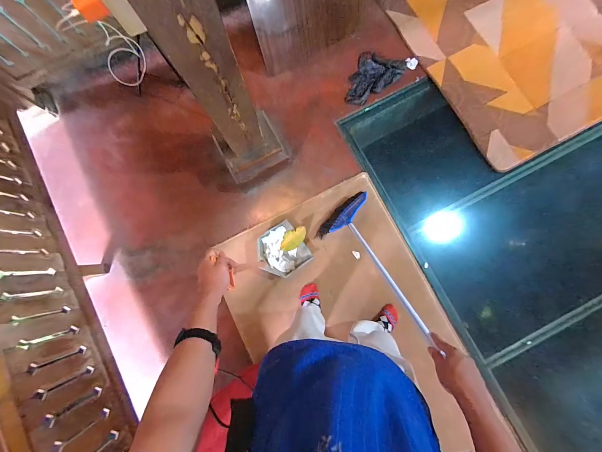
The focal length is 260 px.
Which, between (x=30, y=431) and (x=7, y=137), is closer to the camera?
(x=30, y=431)

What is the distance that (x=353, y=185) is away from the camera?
137.8cm

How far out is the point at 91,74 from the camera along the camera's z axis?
4.587ft

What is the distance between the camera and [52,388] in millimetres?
943

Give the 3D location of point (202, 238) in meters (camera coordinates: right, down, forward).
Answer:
(-0.530, 0.067, 1.406)

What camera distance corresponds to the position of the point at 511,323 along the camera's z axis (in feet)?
4.338

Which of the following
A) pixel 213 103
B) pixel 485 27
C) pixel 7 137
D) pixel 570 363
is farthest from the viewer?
pixel 485 27

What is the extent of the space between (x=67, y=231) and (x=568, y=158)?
2.707 meters

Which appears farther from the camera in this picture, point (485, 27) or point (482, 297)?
point (485, 27)

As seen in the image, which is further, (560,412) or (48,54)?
(560,412)

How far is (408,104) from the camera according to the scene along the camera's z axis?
1.495 metres

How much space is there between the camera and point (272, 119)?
4.889ft

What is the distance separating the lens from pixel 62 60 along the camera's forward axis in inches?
50.53

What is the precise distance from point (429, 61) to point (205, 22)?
54.10 inches

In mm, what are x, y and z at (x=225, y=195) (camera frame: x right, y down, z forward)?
(-412, -166, 1430)

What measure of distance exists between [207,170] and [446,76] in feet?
4.586

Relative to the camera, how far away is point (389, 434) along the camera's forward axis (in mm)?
305

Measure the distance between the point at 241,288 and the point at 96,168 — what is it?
3.340ft

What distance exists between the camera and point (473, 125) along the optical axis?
141.9cm

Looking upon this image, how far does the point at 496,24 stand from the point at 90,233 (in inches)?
100.64

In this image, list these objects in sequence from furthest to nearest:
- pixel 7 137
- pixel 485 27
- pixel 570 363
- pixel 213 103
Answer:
1. pixel 485 27
2. pixel 570 363
3. pixel 7 137
4. pixel 213 103

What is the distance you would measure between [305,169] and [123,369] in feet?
4.370

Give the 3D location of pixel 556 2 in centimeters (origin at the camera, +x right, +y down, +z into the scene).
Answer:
(152.0, -132.7, 156.1)
